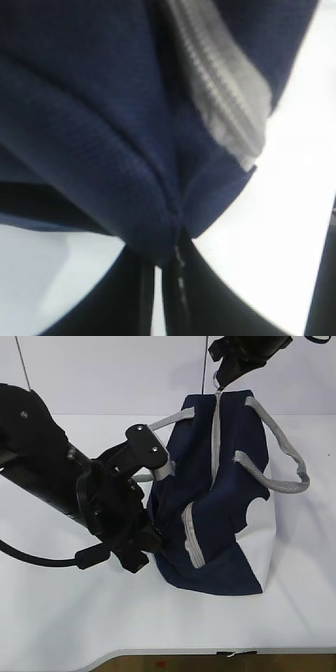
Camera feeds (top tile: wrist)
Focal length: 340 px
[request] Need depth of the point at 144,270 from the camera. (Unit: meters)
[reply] 0.086 m
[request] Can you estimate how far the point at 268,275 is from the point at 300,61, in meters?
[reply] 0.135 m
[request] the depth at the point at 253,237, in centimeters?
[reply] 20.4 cm
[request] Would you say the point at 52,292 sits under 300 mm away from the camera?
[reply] yes
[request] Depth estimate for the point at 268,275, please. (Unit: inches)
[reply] 7.9 in
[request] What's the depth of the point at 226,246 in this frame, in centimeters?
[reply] 20.2 cm
